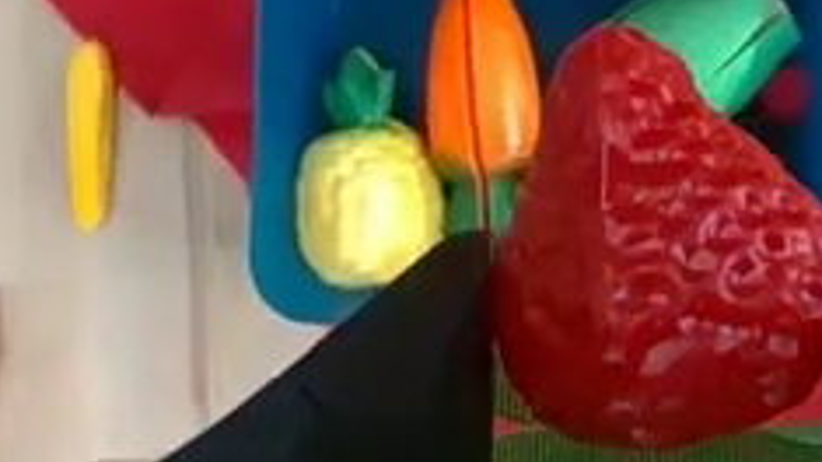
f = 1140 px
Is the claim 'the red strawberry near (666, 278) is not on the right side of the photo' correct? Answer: no
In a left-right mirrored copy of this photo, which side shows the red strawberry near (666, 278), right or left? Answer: left
